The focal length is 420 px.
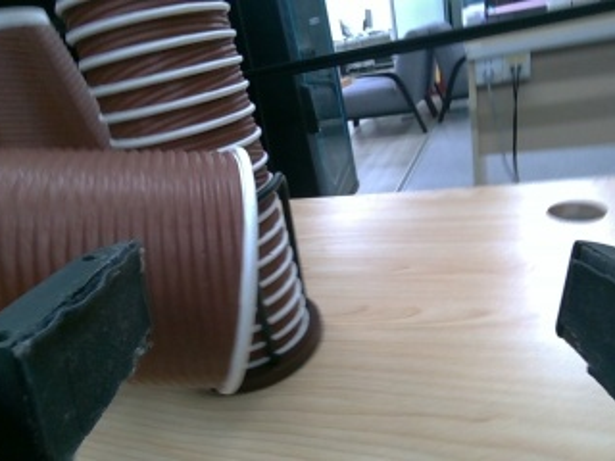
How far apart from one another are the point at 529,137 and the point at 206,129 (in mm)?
1532

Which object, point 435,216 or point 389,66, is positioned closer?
point 435,216

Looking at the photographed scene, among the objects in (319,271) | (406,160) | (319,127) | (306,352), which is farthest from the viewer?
(406,160)

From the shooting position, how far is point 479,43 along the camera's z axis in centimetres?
139.0

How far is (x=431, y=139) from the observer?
312.7cm

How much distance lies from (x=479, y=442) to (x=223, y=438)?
0.472 feet

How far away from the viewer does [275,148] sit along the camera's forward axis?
1544 millimetres

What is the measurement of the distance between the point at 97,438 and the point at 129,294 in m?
0.245

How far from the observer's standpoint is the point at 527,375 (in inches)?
9.41

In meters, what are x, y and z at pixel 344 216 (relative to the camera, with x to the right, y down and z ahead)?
(0.046, -0.018, 0.512)

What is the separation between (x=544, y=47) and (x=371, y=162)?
5.350 ft

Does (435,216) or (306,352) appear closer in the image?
(306,352)

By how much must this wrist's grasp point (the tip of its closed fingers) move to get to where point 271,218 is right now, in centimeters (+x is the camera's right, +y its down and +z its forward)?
(-3.4, -1.4, 15.0)

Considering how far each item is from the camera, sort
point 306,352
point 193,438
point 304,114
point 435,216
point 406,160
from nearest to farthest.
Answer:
point 193,438
point 306,352
point 435,216
point 304,114
point 406,160

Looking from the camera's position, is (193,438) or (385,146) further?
(385,146)

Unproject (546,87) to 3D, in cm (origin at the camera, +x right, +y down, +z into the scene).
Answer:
(80.7, -48.3, 138.0)

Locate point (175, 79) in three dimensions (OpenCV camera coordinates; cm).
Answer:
(-6.6, -7.6, 21.2)

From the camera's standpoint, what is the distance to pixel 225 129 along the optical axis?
0.232m

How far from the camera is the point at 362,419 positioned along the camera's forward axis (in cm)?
23.8

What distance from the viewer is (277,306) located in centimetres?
27.7

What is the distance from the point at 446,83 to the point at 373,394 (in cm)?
351.4

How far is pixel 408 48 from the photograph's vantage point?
1130 millimetres

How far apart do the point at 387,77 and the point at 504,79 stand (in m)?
1.925

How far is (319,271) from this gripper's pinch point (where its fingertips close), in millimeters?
292

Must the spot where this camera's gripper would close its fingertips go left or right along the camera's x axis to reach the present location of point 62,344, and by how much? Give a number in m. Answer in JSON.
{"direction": "left", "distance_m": 0.048}

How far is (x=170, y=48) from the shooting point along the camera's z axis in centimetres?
20.8

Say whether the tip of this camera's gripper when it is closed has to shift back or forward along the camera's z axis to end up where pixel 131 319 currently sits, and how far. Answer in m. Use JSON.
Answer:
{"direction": "back", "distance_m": 0.027}
